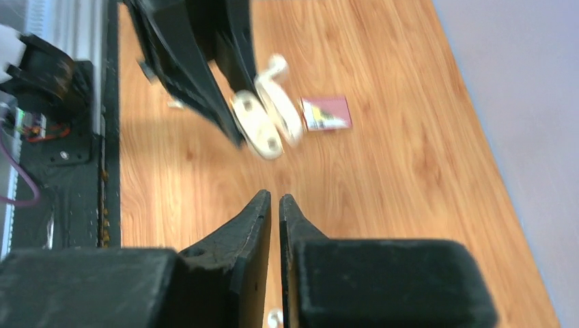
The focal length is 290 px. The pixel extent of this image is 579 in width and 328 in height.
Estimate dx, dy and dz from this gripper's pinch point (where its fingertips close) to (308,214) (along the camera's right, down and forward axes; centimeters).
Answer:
(4.5, 7.3, 35.7)

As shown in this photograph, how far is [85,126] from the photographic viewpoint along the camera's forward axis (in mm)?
495

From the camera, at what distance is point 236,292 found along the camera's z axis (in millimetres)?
61

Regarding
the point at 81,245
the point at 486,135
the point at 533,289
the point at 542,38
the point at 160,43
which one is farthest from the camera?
the point at 486,135

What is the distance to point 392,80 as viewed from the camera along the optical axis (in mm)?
617

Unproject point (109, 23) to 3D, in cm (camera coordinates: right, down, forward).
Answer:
(-35.5, -27.8, 58.2)

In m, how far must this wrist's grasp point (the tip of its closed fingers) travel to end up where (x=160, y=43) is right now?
0.131

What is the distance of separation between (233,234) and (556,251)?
2.085 ft

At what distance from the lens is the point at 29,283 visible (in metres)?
0.032

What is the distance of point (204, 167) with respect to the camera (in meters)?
0.509

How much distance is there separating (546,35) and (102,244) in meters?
0.785

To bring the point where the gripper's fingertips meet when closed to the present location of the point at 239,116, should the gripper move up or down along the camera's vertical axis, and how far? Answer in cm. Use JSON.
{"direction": "up", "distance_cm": 5.2}

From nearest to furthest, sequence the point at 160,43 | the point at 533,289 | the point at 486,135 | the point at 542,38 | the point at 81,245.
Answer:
the point at 160,43
the point at 81,245
the point at 542,38
the point at 533,289
the point at 486,135

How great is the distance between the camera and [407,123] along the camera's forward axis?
1.930ft

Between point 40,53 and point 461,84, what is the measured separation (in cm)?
75.5

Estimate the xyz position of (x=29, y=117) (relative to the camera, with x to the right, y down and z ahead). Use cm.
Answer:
(-43.7, -7.5, 49.2)

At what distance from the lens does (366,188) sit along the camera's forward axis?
0.534 m

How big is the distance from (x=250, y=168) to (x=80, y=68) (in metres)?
0.363

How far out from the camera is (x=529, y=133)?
513mm

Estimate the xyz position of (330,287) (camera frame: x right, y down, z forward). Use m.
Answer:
(0.005, 0.013, 0.031)

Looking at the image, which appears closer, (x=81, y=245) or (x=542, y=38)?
(x=81, y=245)

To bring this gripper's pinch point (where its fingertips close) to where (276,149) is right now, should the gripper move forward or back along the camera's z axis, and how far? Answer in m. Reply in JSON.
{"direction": "forward", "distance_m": 0.071}

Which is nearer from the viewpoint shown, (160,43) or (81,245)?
(160,43)

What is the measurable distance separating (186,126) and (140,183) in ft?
0.407

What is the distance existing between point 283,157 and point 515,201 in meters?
0.451

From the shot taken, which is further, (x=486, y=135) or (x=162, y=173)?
(x=486, y=135)

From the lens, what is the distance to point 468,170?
572 millimetres
